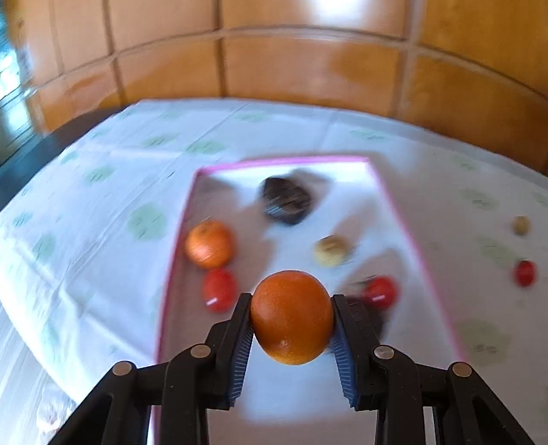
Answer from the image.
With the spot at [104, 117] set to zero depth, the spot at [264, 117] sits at -15.1 cm.
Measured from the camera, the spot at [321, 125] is 41.6 cm away.
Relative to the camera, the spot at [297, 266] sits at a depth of 21.4 cm.
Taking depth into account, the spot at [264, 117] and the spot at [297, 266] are 32.0 cm apart.
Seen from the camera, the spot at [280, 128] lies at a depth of 40.7 cm.
